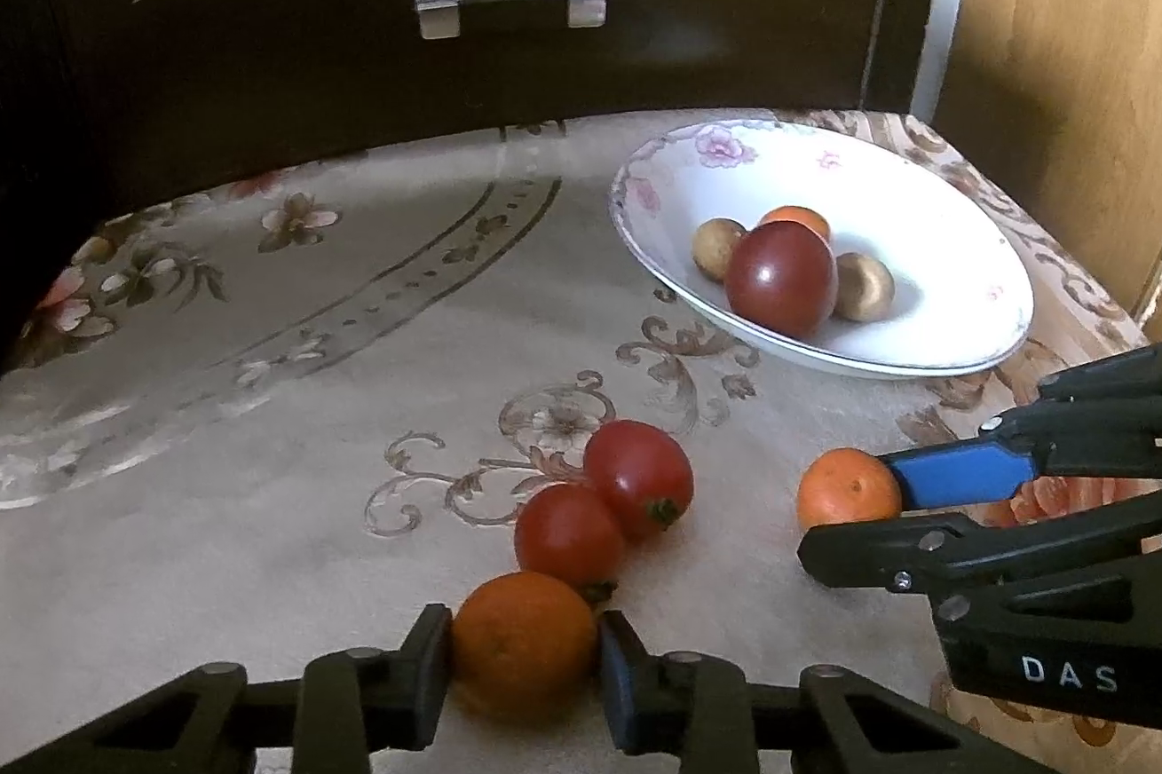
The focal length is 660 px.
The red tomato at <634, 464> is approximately twenty-four millimetres in width.
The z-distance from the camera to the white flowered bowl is two hundred twelve millimetres.
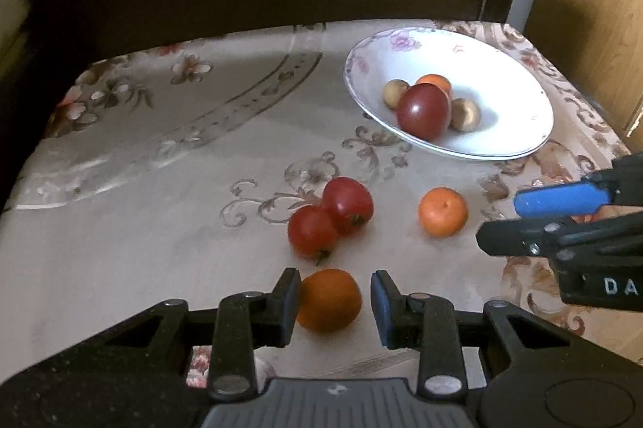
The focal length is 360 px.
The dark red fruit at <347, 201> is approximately twenty-five millimetres in width.
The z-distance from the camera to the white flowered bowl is two hundred seventy-one millimetres.
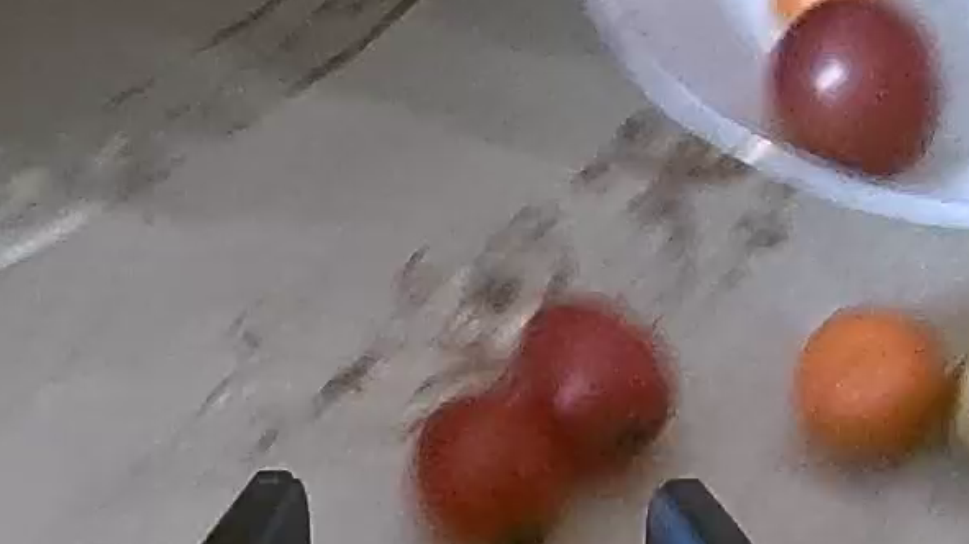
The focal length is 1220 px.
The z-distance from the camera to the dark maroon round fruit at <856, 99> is two hundred thirty-nine millimetres.
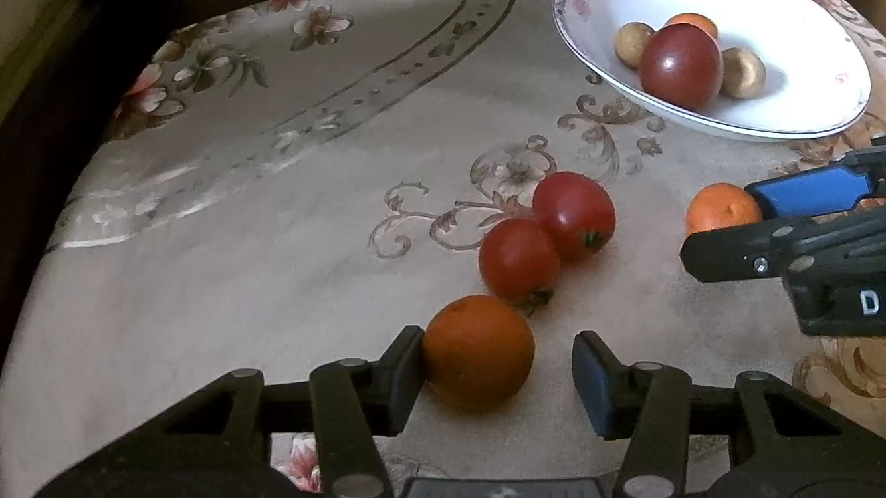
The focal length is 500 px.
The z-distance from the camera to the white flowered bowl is two hundred seventeen millimetres.
